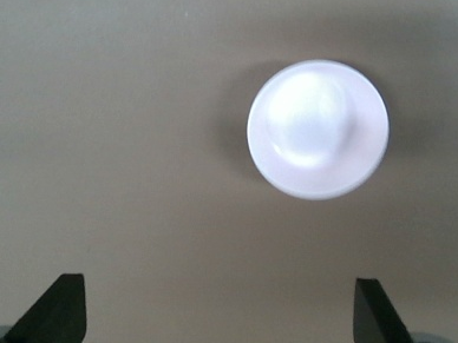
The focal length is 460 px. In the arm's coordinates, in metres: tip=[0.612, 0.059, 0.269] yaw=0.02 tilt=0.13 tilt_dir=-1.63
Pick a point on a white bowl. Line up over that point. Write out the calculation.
White bowl: at (318, 119)
Where the gripper would land: (240, 133)
Offset right in the picture ~ 0.070 m
Offset up in the picture ~ 0.014 m
Picture right, in the arm's axes = (cos(yaw), sin(yaw)) = (cos(0.02), sin(0.02)) = (1.000, 0.020)
Picture up, in the arm's axes = (-sin(yaw), cos(yaw)) = (-0.020, 1.000)
Move = offset right * picture right + offset up * picture up = 0.070 * (1.000, 0.020) + 0.014 * (-0.020, 1.000) = (0.070, 0.015) m
Goal = tip + move = (0.612, 0.059) + (0.070, 0.015) = (0.682, 0.074) m
Distance to move = sqrt(0.070**2 + 0.015**2) = 0.072 m
Lined up to begin with (within 0.02 m)? 0.072 >= 0.02, so no
